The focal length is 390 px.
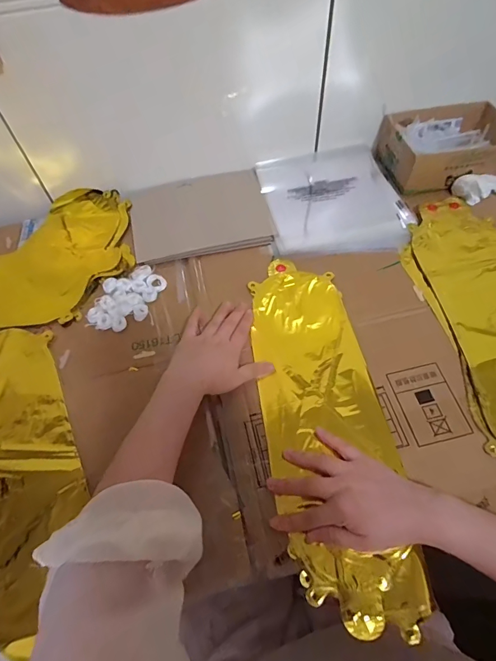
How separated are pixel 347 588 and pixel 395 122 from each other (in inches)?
26.53

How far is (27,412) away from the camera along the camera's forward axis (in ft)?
1.490

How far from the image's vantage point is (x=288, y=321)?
51.3 cm

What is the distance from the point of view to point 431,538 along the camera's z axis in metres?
0.346

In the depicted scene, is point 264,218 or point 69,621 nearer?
point 69,621

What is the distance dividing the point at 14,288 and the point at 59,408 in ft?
0.678

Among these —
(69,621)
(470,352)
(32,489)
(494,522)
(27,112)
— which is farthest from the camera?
(27,112)

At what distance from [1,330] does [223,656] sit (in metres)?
0.501

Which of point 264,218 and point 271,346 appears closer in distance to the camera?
point 271,346

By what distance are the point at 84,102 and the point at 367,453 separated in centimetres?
63.8

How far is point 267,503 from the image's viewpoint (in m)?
0.401

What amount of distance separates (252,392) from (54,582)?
10.23 inches

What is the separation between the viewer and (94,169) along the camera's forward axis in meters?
0.641

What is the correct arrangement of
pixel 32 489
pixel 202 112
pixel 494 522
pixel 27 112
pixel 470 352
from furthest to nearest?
pixel 202 112
pixel 27 112
pixel 470 352
pixel 32 489
pixel 494 522

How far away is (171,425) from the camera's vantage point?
38.4 centimetres

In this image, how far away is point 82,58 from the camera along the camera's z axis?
1.825 feet

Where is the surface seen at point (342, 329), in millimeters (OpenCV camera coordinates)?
(122, -1, 498)

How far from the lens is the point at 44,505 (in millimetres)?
403

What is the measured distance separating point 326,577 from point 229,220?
488 millimetres

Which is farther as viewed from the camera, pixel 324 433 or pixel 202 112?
pixel 202 112

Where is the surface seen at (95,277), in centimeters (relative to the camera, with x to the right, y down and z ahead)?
(-21.9, -7.7, 55.2)

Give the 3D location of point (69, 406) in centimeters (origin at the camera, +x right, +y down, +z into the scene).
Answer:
(-21.1, 9.1, 45.7)

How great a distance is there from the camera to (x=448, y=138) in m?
0.677
